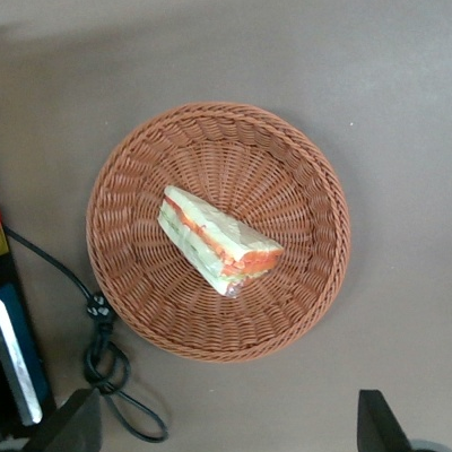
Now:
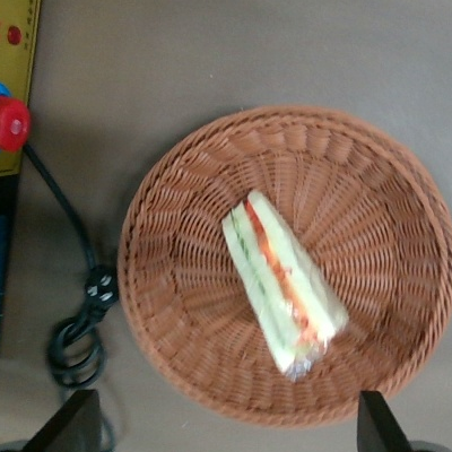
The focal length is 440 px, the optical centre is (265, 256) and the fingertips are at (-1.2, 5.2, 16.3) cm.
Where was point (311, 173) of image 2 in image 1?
[203, 155]
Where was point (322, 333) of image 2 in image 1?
[236, 255]
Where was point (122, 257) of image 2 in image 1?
[97, 274]
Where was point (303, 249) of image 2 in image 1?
[221, 211]
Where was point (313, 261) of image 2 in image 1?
[234, 217]
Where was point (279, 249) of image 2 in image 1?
[193, 214]
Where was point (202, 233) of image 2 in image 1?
[150, 235]
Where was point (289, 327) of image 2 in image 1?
[215, 262]
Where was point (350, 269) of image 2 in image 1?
[265, 212]
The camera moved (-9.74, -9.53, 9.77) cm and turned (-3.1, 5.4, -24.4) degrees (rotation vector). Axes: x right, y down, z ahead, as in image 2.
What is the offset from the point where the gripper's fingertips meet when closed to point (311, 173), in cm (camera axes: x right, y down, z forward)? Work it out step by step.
Same point in image 1: (203, 155)
Lens distortion: small
Corrected for the turn = (203, 155) rotated by (3.1, -5.4, 24.4) degrees = (214, 103)
Shift in x = 214 - 311 = -97 px
Pixels from centre = 214 - 265 = -51 px
Depth = (focal length * move right - pixels from centre * move ahead) / shift = (440 * (-9.74) - (-51) * 9.77) / (-97) = (-4285.6 - (-498.27)) / (-97) = -3787.33 / (-97) = 39.0 cm
Right of the camera = (x - centre x) * depth / focal length = (311 - 265) * 39.0 / 440 = 4.1 cm
Down from the camera = (y - centre y) * depth / focal length = (173 - 256) * 39.0 / 440 = -7.4 cm
From the fingertips = (right, down, depth) - fingertips = (4.1, -7.4, 39.0) - (-1.2, 5.2, 16.3) = (5.3, -12.6, 22.7) cm
Between the fingers? no
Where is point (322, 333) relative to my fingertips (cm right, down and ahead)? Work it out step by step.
Same point in image 1: (236, 255)
Lens distortion: small
Corrected for the turn = (236, 255) rotated by (3.1, -5.4, 24.4) degrees = (203, 211)
Shift in y = 211 - 333 = -122 px
Pixels from centre = 211 - 256 = -45 px
Depth = (focal length * move down - pixels from centre * move ahead) / shift = (440 * (-9.53) - (-45) * 9.77) / (-122) = (-4193.2 - (-439.65)) / (-122) = -3753.55 / (-122) = 30.8 cm
Right of the camera = (x - centre x) * depth / focal length = (322 - 265) * 30.8 / 440 = 4.0 cm
Down from the camera = (y - centre y) * depth / focal length = (333 - 256) * 30.8 / 440 = 5.4 cm
From the fingertips = (right, down, depth) - fingertips = (4.0, 5.4, 30.8) - (-1.2, 5.2, 16.3) = (5.2, 0.2, 14.5) cm
Between the fingers? no
